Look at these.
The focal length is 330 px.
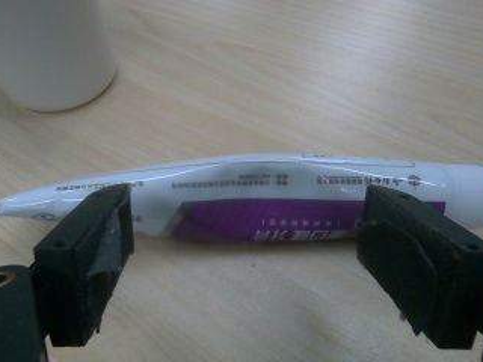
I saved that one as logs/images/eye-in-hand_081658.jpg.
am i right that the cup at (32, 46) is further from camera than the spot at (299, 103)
No.

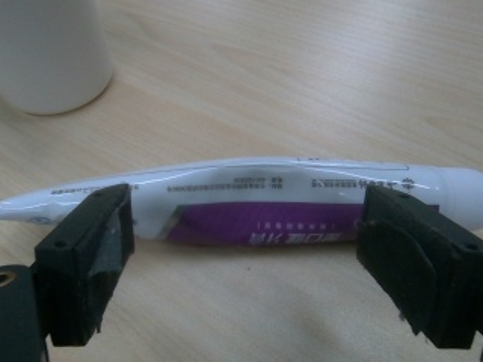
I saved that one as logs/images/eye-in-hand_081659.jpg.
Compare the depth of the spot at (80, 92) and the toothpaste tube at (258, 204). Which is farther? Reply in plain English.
The spot at (80, 92) is deeper.

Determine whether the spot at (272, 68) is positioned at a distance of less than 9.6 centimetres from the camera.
No.

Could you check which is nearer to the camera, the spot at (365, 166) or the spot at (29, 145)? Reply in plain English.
The spot at (365, 166) is closest.

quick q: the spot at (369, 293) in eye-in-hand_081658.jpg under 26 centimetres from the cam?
Yes.

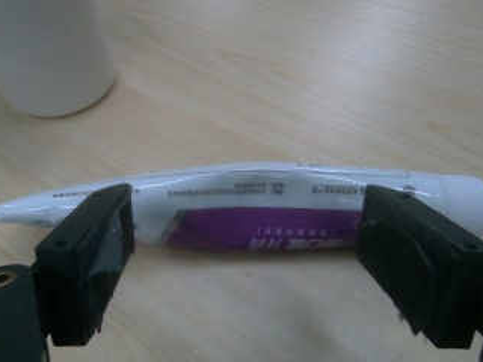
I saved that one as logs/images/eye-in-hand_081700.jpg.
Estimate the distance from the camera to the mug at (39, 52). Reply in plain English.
Looks like 15.6 centimetres.

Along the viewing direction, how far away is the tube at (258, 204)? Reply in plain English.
It's about 13.1 centimetres away.

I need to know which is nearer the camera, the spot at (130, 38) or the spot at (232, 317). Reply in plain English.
The spot at (232, 317) is closest.

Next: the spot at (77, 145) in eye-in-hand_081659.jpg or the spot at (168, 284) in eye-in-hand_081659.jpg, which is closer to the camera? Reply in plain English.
The spot at (168, 284) in eye-in-hand_081659.jpg sits closer.

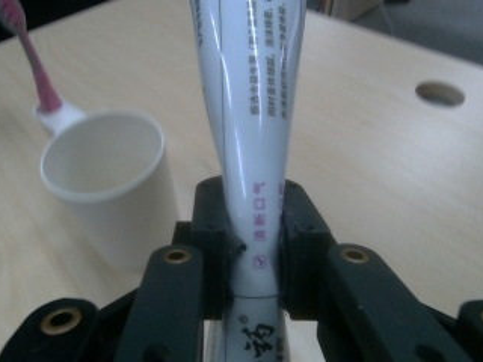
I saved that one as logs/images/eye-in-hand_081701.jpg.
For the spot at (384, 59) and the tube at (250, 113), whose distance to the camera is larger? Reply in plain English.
I'd go with the spot at (384, 59).

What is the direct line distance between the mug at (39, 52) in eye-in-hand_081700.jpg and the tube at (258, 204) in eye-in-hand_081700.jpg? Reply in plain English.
roughly 13.3 centimetres

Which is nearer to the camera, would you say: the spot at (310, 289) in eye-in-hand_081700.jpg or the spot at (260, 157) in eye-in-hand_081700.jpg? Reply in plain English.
Pretty sure it's the spot at (310, 289) in eye-in-hand_081700.jpg.

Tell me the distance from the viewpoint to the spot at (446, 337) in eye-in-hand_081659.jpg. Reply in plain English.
Its depth is about 7.1 centimetres.

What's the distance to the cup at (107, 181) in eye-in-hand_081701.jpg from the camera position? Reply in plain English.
I'd say 24.1 centimetres.

